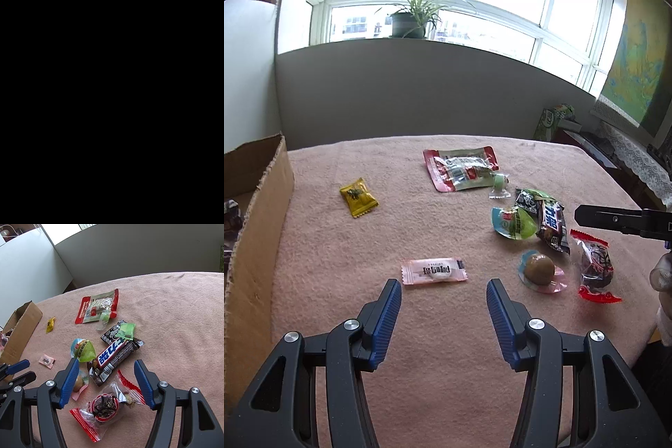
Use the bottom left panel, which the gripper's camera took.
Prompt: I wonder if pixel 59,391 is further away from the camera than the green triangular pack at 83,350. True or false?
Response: False.

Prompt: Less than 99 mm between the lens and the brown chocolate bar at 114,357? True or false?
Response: False.

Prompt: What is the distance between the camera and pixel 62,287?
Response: 699 mm.

